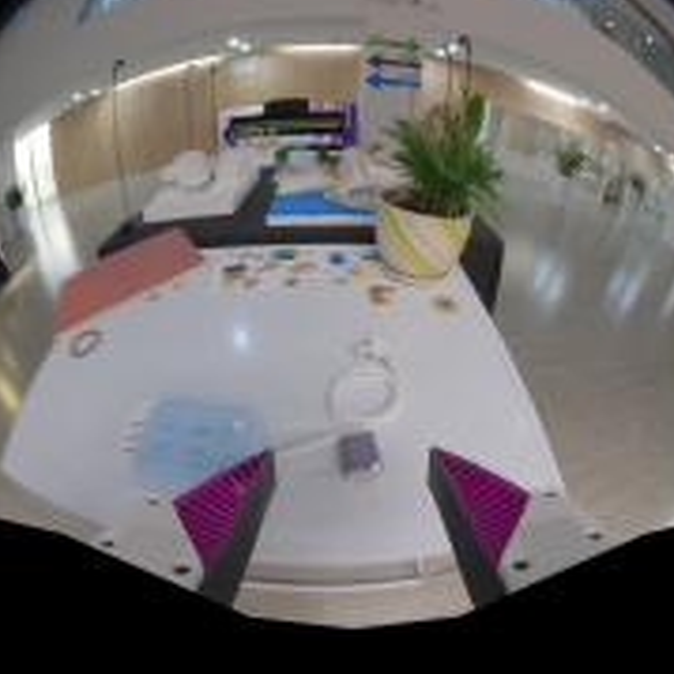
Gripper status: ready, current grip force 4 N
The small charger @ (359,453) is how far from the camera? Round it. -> about 33cm
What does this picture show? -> A gripper with purple-ridged fingers faces a white table holding a power strip, a charger, a reddish flat object and a potted plant in a large indoor hall.
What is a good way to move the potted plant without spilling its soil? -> Keep it upright and support the pot
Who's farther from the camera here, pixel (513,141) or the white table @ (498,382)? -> pixel (513,141)
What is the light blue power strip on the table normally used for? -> It is used to plug several electrical devices into one power supply.
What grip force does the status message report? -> 4 N
